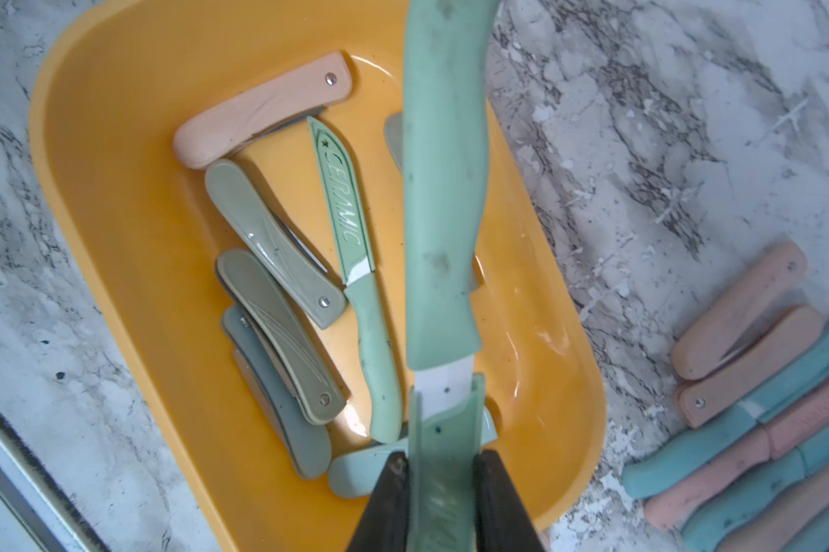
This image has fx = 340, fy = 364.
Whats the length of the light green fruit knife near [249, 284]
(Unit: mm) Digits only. 98
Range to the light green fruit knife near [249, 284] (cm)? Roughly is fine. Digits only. 18
